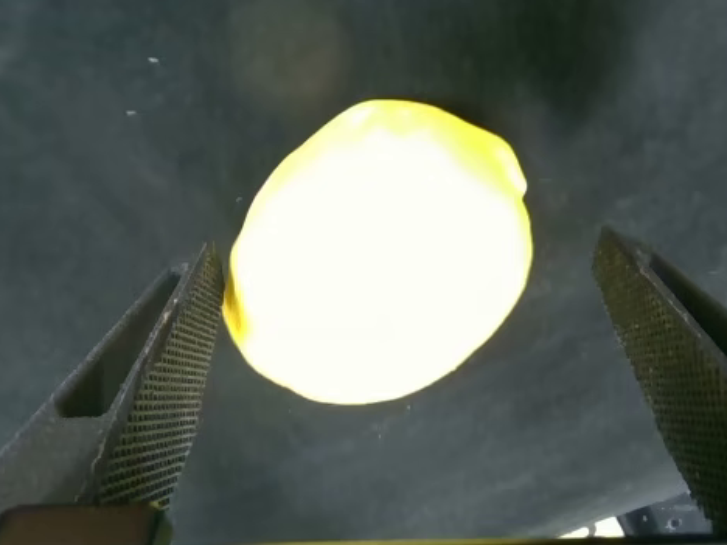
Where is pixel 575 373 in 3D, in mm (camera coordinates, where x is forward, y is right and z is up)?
(195, 83, -39)

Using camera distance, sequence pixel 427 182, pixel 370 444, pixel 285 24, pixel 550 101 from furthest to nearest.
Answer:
pixel 370 444
pixel 550 101
pixel 285 24
pixel 427 182

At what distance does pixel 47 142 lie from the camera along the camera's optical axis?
0.12m

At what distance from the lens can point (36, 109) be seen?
0.386 feet

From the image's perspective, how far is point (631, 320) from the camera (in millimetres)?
103

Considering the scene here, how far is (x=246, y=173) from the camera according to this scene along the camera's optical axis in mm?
133

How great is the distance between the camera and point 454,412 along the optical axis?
19.3cm

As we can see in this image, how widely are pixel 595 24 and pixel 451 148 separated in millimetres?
68

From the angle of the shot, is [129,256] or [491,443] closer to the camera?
[129,256]

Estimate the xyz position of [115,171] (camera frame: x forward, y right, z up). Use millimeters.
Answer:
(128, -63, 26)

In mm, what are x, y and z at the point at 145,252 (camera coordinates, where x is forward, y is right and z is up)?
(141, -61, 6)

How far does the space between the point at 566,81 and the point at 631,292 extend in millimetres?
62

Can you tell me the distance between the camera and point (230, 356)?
164 millimetres

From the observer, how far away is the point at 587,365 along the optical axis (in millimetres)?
193

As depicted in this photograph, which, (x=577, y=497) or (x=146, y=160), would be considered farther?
(x=577, y=497)

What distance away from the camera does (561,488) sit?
9.43 inches

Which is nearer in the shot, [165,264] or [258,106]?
[258,106]

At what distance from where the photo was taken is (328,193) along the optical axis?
96mm

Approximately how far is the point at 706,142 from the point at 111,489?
0.17 metres

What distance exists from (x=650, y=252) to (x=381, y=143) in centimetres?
6.1

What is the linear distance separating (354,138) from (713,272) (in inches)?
6.13

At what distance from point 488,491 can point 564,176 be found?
0.500 feet

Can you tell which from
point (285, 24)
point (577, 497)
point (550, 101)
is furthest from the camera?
point (577, 497)
